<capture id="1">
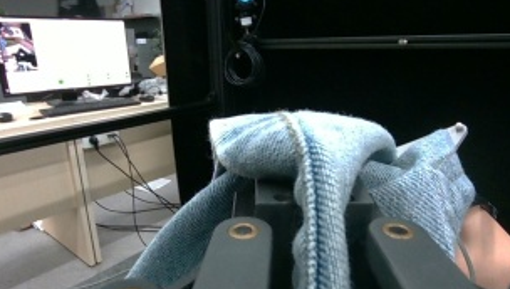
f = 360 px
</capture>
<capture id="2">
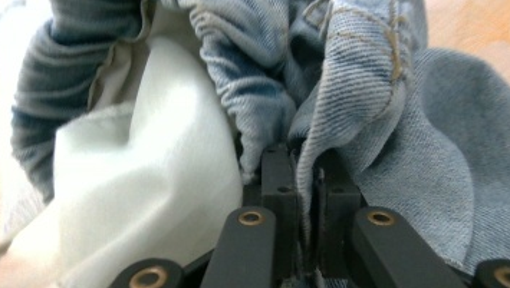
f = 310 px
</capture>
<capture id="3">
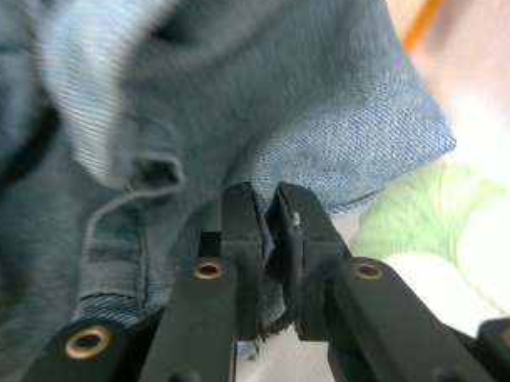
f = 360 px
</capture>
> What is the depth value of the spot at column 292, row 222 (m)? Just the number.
0.09
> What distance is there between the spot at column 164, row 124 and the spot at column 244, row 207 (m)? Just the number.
0.03
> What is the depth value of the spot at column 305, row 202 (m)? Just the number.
0.10
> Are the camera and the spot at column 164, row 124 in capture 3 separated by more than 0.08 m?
Yes.
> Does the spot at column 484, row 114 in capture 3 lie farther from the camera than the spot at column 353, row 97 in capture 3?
Yes.
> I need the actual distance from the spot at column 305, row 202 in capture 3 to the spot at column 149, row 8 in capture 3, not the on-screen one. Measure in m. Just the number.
0.06
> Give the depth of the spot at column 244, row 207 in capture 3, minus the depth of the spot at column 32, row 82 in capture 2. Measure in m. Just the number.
-0.04
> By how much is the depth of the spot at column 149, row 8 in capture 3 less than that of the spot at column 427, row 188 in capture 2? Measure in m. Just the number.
0.02
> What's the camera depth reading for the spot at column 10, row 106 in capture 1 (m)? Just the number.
1.76
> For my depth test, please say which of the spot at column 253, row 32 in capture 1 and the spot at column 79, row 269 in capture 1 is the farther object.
spot at column 79, row 269 in capture 1
